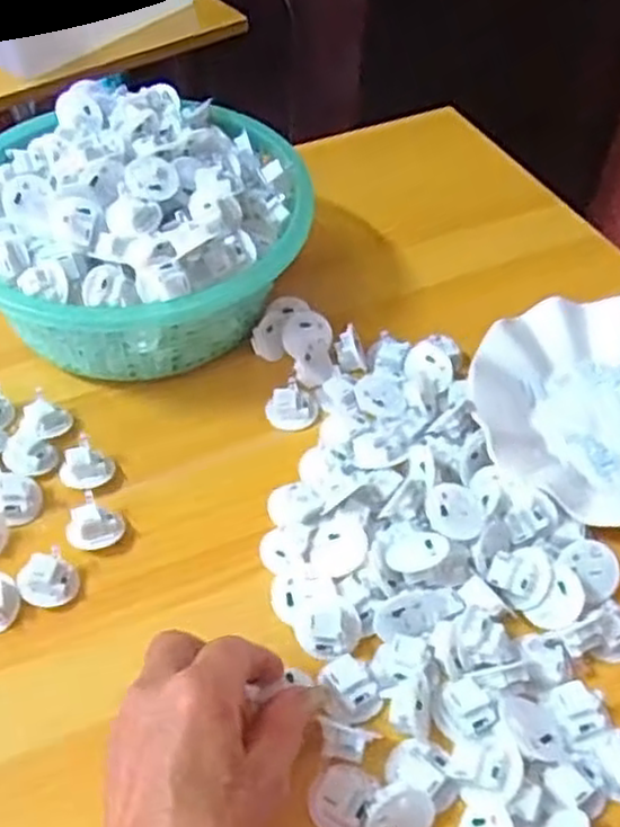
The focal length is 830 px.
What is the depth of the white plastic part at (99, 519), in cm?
46.8
